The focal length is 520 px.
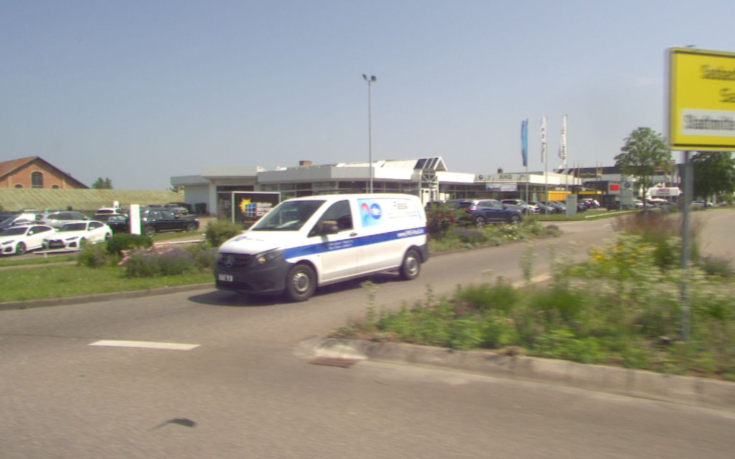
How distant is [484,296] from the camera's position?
7150 millimetres

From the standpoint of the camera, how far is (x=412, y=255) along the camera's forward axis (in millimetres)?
11571

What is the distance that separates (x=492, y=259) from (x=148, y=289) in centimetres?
962

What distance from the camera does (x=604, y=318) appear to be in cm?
700

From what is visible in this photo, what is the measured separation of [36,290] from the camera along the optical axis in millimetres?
10413

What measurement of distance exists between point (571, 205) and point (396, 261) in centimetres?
4132

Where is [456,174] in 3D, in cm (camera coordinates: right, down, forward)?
(1045, -618, 6082)

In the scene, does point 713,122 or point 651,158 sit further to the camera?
point 651,158

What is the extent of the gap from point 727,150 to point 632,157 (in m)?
74.3

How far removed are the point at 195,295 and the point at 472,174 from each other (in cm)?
5670

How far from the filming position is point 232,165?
182ft

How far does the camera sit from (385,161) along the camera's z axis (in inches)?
2268

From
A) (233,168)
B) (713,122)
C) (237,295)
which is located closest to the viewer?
(713,122)

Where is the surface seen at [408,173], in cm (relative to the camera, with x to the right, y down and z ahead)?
(415, -555, 5314)

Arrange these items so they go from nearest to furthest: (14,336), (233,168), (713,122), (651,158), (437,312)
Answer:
(713,122) < (437,312) < (14,336) < (233,168) < (651,158)

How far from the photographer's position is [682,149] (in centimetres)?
521

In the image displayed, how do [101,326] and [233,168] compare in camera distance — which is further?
[233,168]

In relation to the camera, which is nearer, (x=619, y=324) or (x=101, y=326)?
(x=619, y=324)

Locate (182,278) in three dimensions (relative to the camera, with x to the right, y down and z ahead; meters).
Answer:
(-4.19, 1.06, 11.88)

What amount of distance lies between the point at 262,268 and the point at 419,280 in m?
4.00

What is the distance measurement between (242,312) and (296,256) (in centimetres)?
135

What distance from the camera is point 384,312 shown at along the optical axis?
26.4 feet

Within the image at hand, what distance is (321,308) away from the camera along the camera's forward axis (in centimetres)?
849
